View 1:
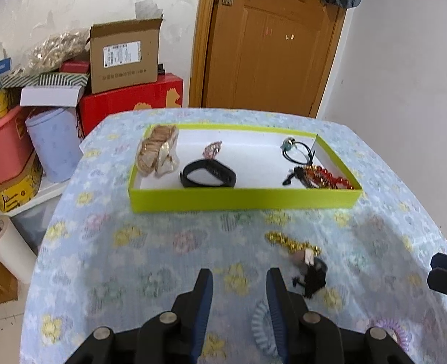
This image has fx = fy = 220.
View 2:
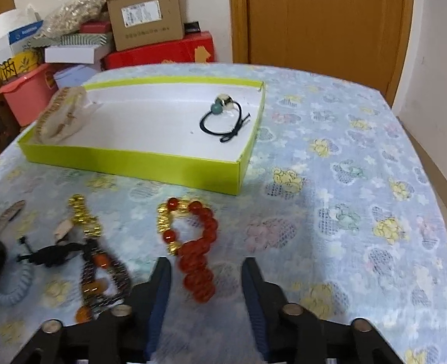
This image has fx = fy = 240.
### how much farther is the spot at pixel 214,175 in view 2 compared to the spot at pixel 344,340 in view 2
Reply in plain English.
Just about 0.110 metres.

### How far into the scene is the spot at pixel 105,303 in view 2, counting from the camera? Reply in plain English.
Close to 0.117 metres.

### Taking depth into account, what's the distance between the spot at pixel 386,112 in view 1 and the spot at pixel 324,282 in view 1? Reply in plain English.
Looks like 1.302 metres.

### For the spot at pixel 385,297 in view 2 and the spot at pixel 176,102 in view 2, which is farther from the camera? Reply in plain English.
The farther one is the spot at pixel 176,102 in view 2.

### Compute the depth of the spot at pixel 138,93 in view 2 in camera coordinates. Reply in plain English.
0.304 metres from the camera.

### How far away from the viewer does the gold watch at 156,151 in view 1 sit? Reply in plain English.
Close to 0.241 metres.

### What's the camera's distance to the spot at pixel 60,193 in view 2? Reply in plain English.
About 0.190 metres from the camera.

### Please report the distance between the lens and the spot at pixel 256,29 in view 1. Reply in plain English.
Its depth is about 0.879 metres.

